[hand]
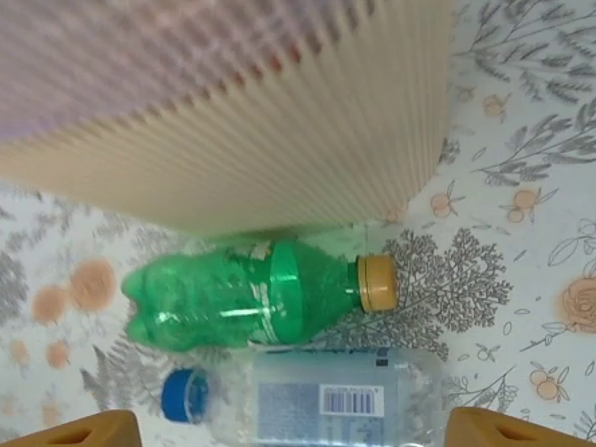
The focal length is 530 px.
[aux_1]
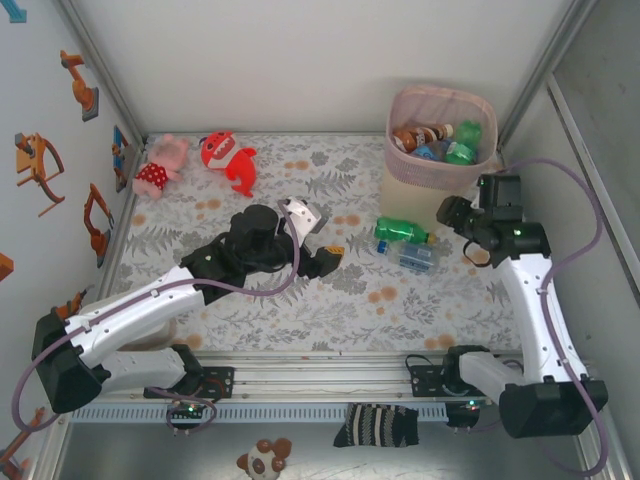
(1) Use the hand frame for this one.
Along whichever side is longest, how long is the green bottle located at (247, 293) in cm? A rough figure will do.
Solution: 16
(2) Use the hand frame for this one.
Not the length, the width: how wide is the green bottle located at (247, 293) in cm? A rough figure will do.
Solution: 5
